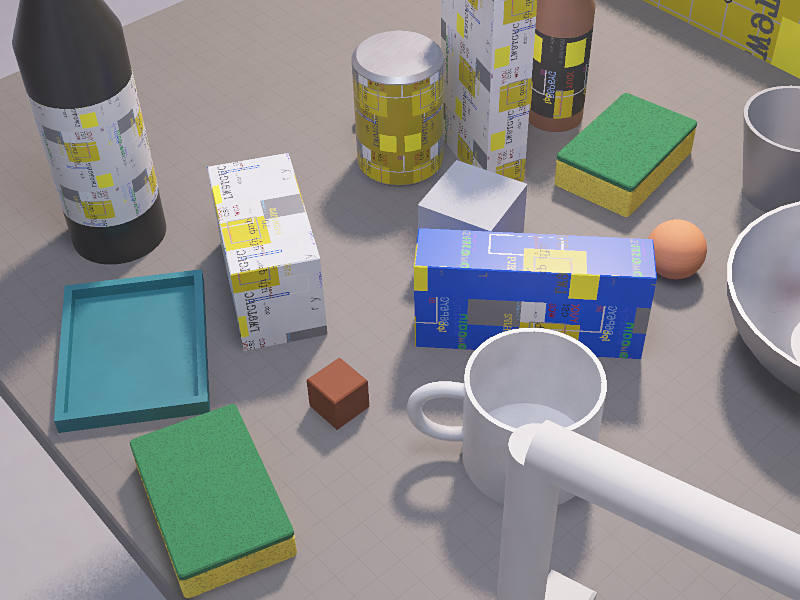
### I need to know: is the surface at (677, 120) over 2300 millimetres from the camera?
no

### What depth does the camera see the sponge at pixel (213, 500) at?
around 706 millimetres

### Please verify whether the lens is less than 1000 millimetres from the block at pixel (338, 393).
yes

### Is the gap between the camera and the mug at pixel (516, 397) smaller than 1000 millimetres?
yes

### How far apart, point to point, are the block at pixel (338, 393) and the sponge at pixel (213, 500)?
around 112 millimetres

